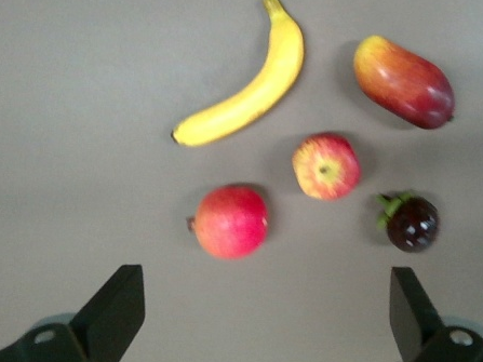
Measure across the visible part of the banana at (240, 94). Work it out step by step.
Physical size ~ 16.3 cm
Edges: (208, 143), (293, 19)
Apparent size = sqrt((293 - 208)**2 + (143 - 19)**2) = 150 px
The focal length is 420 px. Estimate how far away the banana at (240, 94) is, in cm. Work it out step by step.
Depth = focal length * physical size / apparent size = 420 * 16.3 / 150 = 45.6 cm
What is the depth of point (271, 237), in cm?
49.8
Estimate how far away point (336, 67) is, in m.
0.47
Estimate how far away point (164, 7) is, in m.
0.47
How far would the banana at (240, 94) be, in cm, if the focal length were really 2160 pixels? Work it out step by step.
Depth = focal length * physical size / apparent size = 2160 * 16.3 / 150 = 234.7 cm
